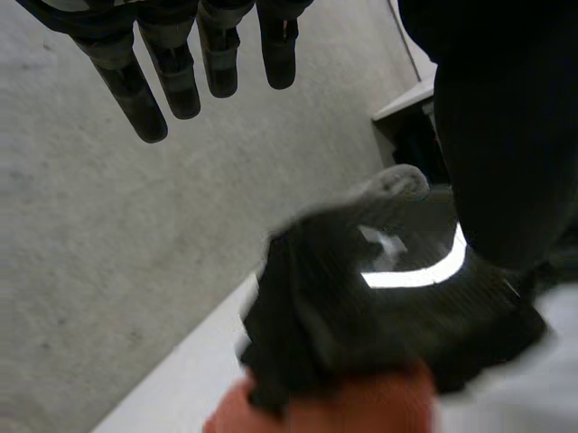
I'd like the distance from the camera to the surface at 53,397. 524 millimeters
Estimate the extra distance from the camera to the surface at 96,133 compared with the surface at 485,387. 367 millimeters
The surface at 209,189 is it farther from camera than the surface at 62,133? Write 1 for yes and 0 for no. 1
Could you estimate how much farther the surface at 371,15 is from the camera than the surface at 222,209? 1179 millimeters
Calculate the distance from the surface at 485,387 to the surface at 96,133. 714 millimeters
